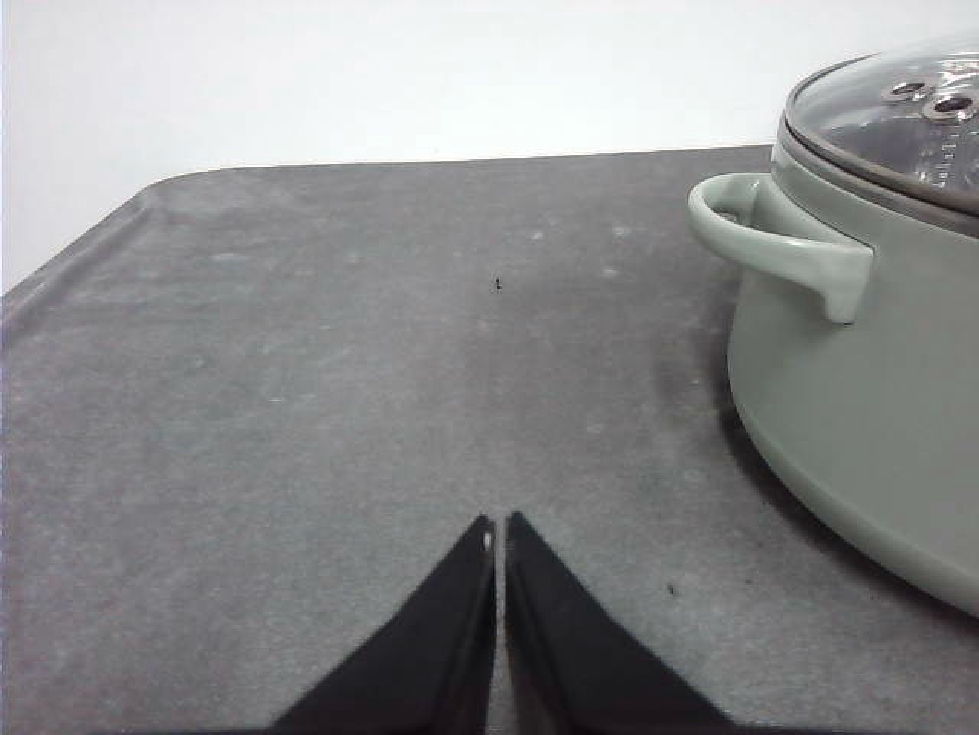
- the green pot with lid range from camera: 215 mm
